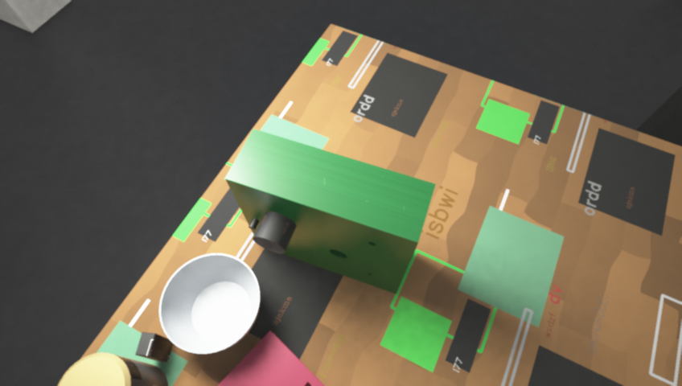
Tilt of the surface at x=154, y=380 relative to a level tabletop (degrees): 90 degrees
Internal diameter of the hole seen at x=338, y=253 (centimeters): 2 cm
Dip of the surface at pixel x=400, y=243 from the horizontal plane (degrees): 90 degrees
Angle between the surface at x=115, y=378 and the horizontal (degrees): 0 degrees
